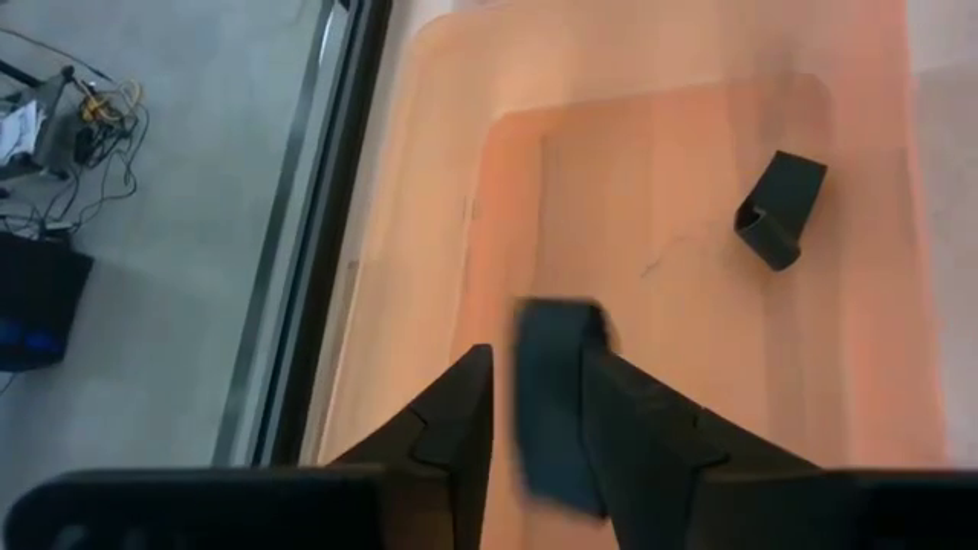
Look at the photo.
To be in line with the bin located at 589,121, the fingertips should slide 4 centimeters right.
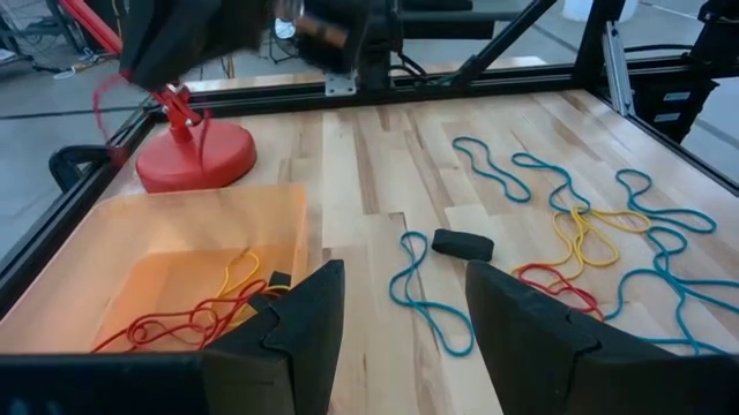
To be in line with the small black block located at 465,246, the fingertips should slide 7 centimeters right.
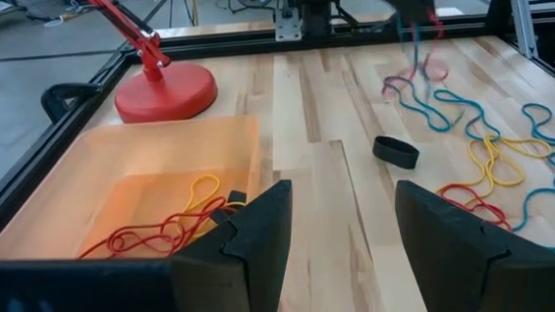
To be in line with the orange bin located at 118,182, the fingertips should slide 24 centimeters left.
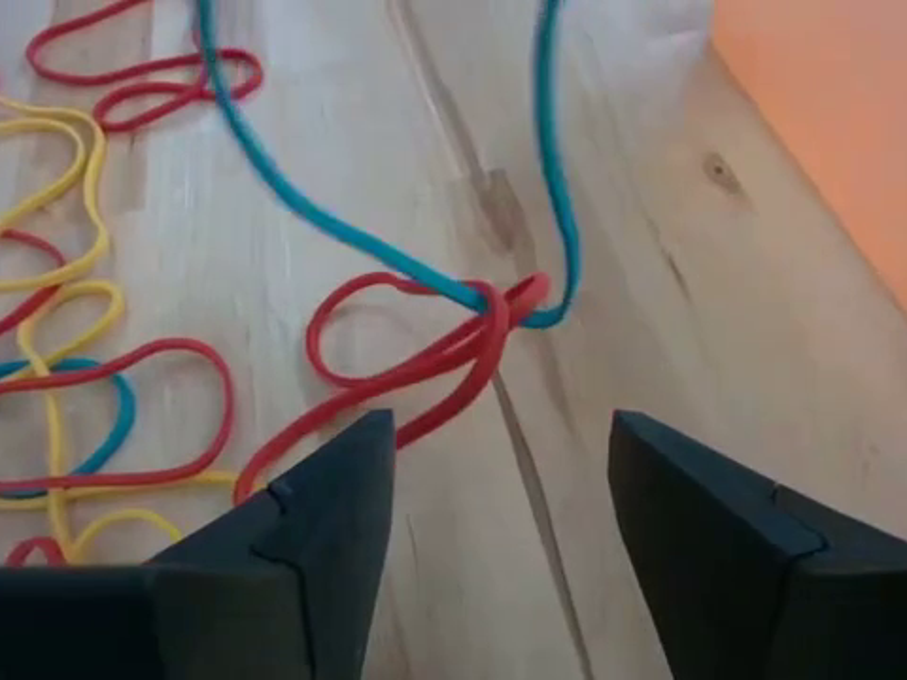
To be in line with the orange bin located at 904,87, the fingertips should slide 9 centimeters right.
